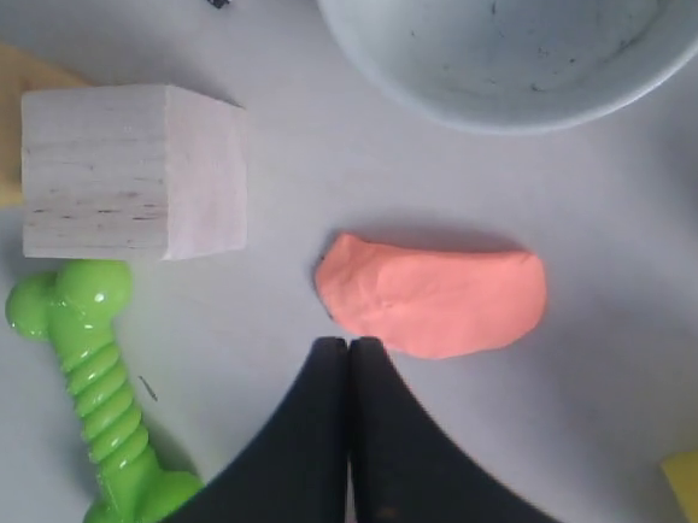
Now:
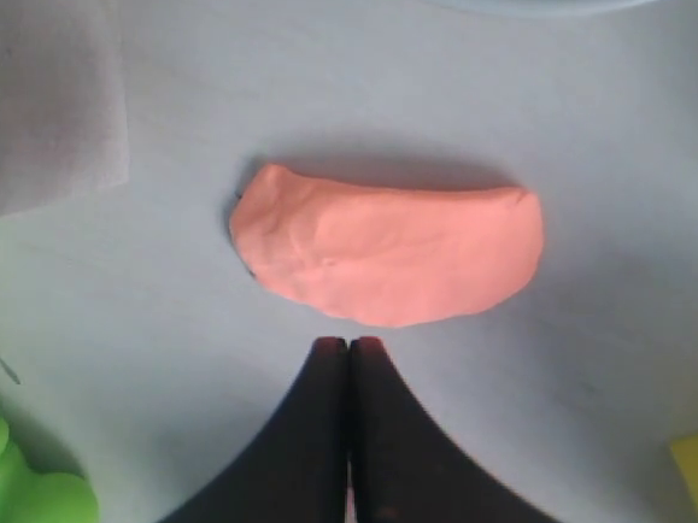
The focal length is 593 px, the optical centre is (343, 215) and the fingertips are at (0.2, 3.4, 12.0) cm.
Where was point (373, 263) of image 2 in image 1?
[418, 305]
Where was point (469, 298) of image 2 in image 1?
[491, 335]
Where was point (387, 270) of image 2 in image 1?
[429, 311]
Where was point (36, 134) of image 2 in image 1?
[196, 210]
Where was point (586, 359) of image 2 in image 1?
[587, 389]
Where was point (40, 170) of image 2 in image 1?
[196, 233]
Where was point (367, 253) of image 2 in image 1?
[414, 298]
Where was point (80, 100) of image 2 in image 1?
[220, 189]
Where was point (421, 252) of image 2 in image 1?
[453, 297]
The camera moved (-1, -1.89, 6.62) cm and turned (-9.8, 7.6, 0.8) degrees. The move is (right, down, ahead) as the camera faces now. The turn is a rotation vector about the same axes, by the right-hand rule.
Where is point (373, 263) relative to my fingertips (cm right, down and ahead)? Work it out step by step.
In image 1: (418, 305)
Lens distortion: small
Without the rotation = (418, 305) rotated by (9.8, -7.6, -0.8) degrees = (339, 202)
Disparity in y = 202 - 263 = -61 px
Pixels from centre = 202 - 215 = -13 px
Depth = (focal length · move down - pixels from centre · move ahead) / disparity = (593 · (-1.89) - (-13) · 6.62) / (-61) = (-1120.77 - (-86.06)) / (-61) = -1034.71 / (-61) = 17.0 cm
Right of the camera = (x - centre x) · depth / focal length = (373 - 343) · 17.0 / 593 = 0.9 cm
Down from the camera = (y - centre y) · depth / focal length = (263 - 215) · 17.0 / 593 = 1.4 cm
From the fingertips = (right, down, depth) - fingertips = (0.9, 1.4, 17.0) - (0.2, 3.4, 12.0) = (0.7, -2.0, 5.0) cm
If I closed now, would that point be between the fingertips? no
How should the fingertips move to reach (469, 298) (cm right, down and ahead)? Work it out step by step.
In image 1: (491, 335)
Lens distortion: small
Without the rotation = (491, 335) rotated by (9.8, -7.6, -0.8) degrees = (408, 229)
Disparity in y = 229 - 298 = -69 px
Pixels from centre = 229 - 215 = 14 px
Depth = (focal length · move down - pixels from centre · move ahead) / disparity = (593 · (-1.89) - 14 · 6.62) / (-69) = (-1120.77 - 92.68) / (-69) = -1213.45 / (-69) = 17.6 cm
Right of the camera = (x - centre x) · depth / focal length = (469 - 343) · 17.6 / 593 = 3.7 cm
Down from the camera = (y - centre y) · depth / focal length = (298 - 215) · 17.6 / 593 = 2.5 cm
From the fingertips = (right, down, depth) - fingertips = (3.7, 2.5, 17.6) - (0.2, 3.4, 12.0) = (3.5, -0.9, 5.6) cm
If I closed now, would that point be between the fingertips? no
